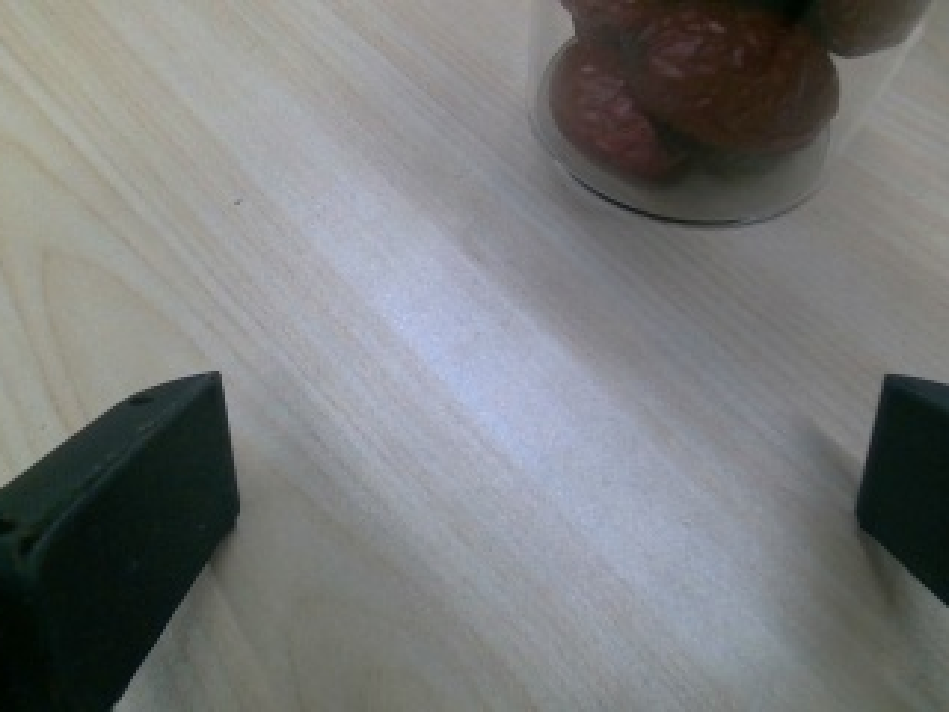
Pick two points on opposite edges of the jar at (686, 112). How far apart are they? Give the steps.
Real size ≈ 5.9 cm
Edges: (532, 112), (864, 112)
Apparent size = 864 - 532 = 332 px
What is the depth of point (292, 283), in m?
0.115
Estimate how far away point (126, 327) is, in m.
0.111
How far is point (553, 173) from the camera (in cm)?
12.7
